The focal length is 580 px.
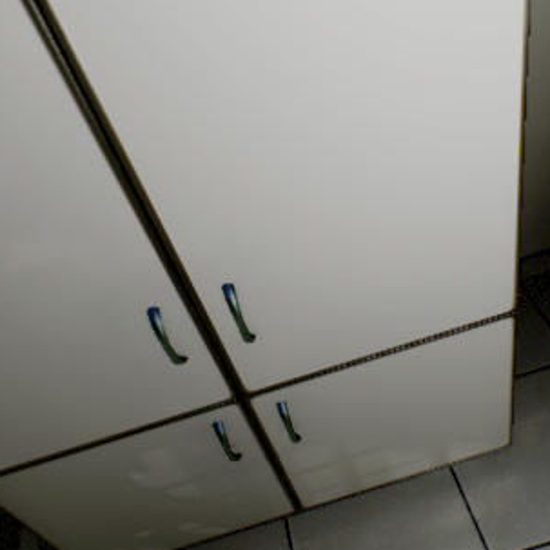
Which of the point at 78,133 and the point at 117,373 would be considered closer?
the point at 78,133

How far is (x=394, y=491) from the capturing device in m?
1.62

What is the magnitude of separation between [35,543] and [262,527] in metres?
0.72

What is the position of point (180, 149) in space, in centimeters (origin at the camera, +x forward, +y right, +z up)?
(84, -13, 17)

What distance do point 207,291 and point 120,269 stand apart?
15 centimetres

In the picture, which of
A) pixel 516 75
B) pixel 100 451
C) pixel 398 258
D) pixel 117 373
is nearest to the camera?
pixel 516 75

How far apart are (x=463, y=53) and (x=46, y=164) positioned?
598 millimetres

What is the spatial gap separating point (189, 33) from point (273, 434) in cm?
87

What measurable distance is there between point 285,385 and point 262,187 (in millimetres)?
477

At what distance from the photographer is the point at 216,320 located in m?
1.06

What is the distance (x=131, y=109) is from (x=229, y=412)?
679 millimetres

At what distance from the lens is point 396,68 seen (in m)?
0.81

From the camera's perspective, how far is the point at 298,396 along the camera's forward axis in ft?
4.05

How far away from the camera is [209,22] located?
0.74 metres

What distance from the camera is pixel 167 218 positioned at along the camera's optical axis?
91 cm

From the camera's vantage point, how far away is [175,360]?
105cm

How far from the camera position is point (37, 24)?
2.34ft

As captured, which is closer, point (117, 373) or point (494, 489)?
point (117, 373)

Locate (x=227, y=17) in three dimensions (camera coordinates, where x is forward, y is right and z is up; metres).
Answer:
(0.74, -0.06, 0.32)

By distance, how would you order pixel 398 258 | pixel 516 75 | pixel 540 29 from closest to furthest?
1. pixel 516 75
2. pixel 398 258
3. pixel 540 29

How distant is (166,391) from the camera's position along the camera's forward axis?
3.79 ft

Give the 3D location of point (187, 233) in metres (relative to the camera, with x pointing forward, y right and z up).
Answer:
(0.93, -0.13, 0.06)

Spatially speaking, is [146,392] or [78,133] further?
[146,392]
